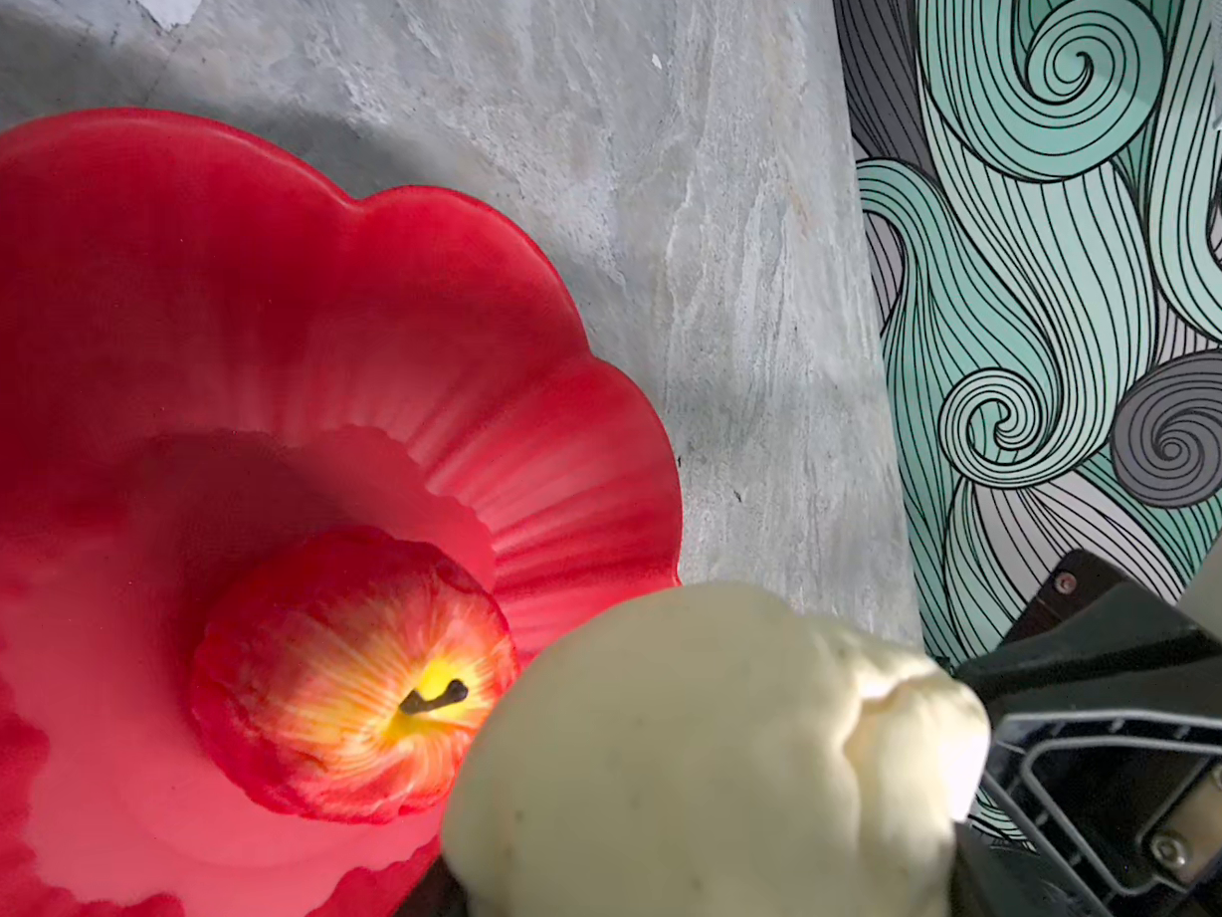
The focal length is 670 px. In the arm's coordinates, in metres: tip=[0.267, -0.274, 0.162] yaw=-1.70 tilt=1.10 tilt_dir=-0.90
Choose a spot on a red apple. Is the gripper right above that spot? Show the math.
Red apple: pixel (355, 664)
Where the gripper would land: (698, 856)
Gap right in the picture ≈ -0.006 m
Gap up in the picture ≈ 0.023 m
Picture right, in the arm's axes = (cos(yaw), sin(yaw)) = (cos(-1.70), sin(-1.70)) = (-0.129, -0.992)
Picture up, in the arm's axes = (-sin(yaw), cos(yaw)) = (0.992, -0.129)
Move = gap right × picture right + gap up × picture up = -0.006 × (-0.129, -0.992) + 0.023 × (0.992, -0.129) = (0.024, 0.003) m
Target = tip + move = (0.267, -0.274) + (0.024, 0.003) = (0.291, -0.271) m
Length of the move = √(0.024² + 0.003²) = 0.024 m
Lined up (within 0.02 m)? 0.024 ≥ 0.02, so no
